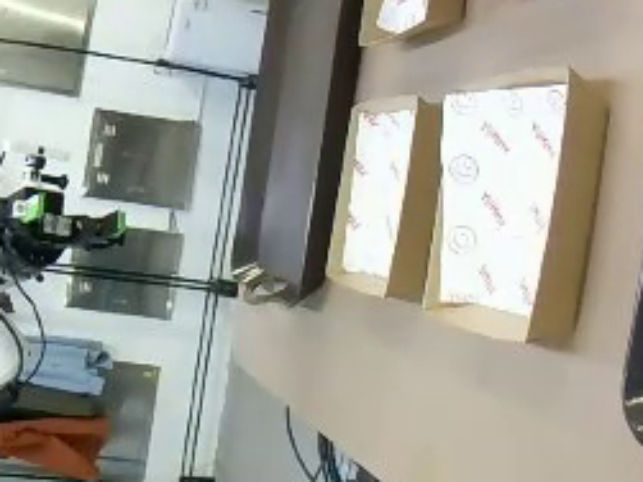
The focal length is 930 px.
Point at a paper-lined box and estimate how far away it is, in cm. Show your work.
Position in the image: (390, 160)
Edges: (373, 293), (403, 98)
Apparent span = √((403 - 373)² + (293 - 98)²) = 197 px
Actual span ≈ 14.5 cm
Depth = focal length · actual span / apparent span = 930 · 14.5 / 197 = 68.5 cm
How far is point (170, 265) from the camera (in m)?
4.577
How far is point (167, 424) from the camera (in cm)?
466.8
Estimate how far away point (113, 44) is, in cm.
436.6
